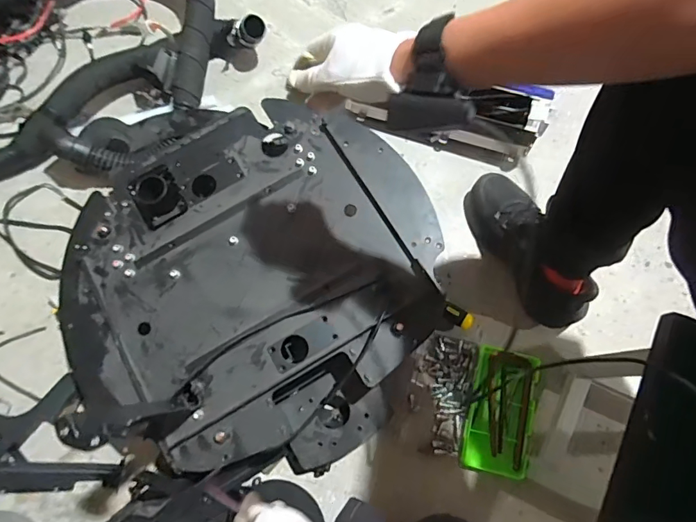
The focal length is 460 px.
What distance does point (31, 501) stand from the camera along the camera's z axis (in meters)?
0.699

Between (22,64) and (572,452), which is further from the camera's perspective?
(22,64)

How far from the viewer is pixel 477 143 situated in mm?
839

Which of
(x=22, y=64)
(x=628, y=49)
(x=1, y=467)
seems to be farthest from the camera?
(x=22, y=64)

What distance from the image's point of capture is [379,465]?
2.350 feet

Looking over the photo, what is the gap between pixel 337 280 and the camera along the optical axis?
672 mm

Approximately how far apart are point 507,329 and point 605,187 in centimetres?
34.2

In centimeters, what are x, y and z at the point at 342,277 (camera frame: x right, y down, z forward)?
(-0.8, 2.4, 67.2)

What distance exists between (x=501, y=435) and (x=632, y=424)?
1.010 ft

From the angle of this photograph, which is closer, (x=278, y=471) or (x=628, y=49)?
(x=628, y=49)

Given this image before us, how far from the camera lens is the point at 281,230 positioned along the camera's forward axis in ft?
2.296

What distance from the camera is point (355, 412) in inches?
27.48

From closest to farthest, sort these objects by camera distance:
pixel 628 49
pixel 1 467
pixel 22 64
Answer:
pixel 628 49
pixel 1 467
pixel 22 64

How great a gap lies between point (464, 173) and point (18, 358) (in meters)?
0.822

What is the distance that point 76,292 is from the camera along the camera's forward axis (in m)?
0.690

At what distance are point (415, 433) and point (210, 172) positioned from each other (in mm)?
527

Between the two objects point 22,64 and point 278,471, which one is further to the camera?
point 22,64

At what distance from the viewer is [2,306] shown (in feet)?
2.559

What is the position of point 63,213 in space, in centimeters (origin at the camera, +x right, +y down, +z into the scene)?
(-51.0, -8.4, 82.3)

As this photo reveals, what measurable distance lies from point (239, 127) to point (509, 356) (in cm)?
57.4

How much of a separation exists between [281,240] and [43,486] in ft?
1.732

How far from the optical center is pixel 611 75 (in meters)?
0.344

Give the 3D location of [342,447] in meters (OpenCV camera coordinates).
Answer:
(-0.009, 0.279, 0.683)
